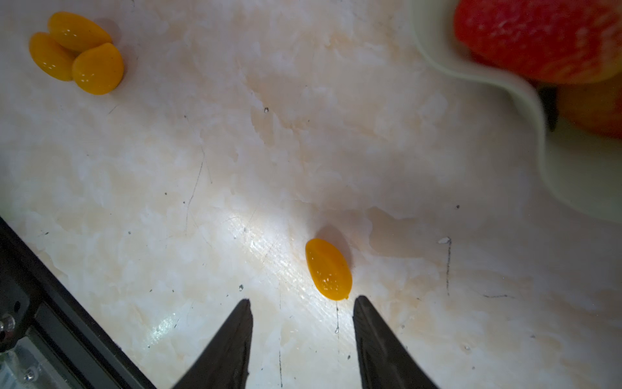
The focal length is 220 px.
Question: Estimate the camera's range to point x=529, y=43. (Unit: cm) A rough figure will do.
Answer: 8 centimetres.

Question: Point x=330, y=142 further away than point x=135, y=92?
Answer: No.

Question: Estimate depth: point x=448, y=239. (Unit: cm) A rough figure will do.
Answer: 14 centimetres.

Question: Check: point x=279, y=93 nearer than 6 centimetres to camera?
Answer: No.

